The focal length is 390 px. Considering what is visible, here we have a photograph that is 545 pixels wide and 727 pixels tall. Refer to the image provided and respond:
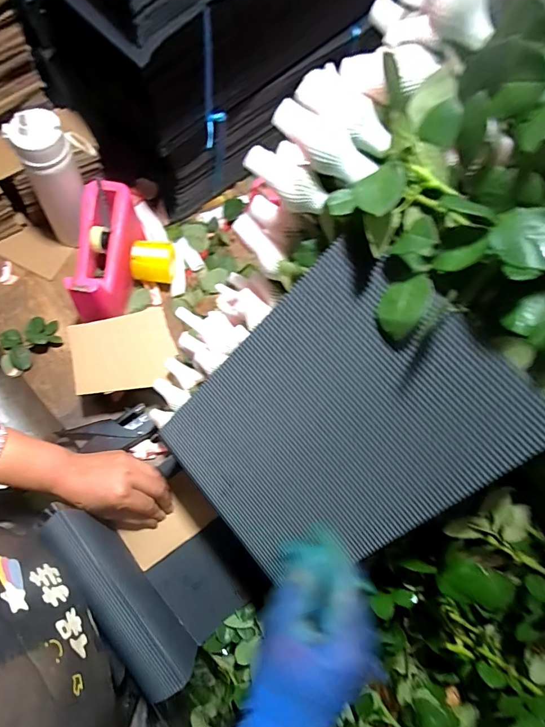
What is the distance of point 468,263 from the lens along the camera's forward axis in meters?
0.31

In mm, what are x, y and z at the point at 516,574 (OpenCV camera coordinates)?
(239, 221, 408)

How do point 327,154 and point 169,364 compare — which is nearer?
point 327,154

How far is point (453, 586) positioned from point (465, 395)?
0.576ft

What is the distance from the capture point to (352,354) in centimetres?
34.2

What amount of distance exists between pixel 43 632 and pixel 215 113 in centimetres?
66.1

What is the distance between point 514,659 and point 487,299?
0.40 meters

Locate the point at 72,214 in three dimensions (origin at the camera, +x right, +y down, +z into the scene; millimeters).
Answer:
(-345, -237, 669)

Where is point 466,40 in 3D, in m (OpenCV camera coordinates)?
(0.129, -0.220, 0.358)

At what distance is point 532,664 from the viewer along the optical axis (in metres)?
0.43

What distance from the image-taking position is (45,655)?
0.22m

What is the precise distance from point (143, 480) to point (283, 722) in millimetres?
280

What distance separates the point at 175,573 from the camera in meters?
0.45

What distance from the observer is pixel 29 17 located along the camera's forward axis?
593 millimetres

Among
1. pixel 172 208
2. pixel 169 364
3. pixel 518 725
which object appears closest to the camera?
pixel 518 725

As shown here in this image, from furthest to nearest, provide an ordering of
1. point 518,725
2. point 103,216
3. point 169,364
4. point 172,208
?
point 172,208
point 103,216
point 169,364
point 518,725

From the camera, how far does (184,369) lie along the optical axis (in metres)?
0.54

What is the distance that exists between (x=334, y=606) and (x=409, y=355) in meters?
0.19

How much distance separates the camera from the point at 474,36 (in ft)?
1.16

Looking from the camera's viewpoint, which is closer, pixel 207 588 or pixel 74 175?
pixel 207 588

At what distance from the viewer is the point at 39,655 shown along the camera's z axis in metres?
0.22

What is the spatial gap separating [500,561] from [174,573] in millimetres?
360

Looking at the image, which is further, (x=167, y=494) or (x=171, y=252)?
(x=171, y=252)
